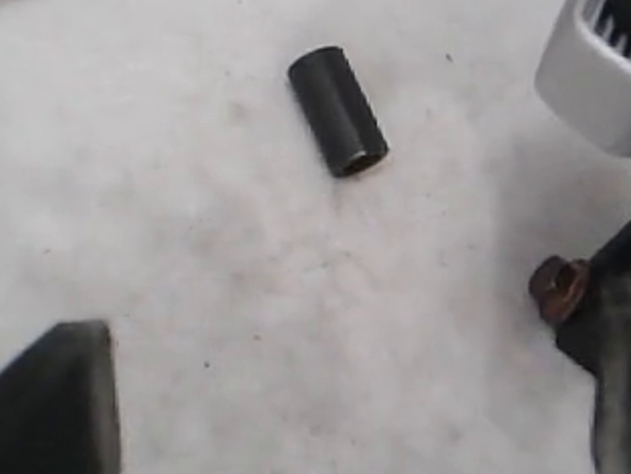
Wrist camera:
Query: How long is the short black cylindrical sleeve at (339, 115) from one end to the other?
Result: It's 0.037 metres long.
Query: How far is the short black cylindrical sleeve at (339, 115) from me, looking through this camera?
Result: Close to 0.277 metres.
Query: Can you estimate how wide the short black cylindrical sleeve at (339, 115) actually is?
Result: roughly 0.018 metres
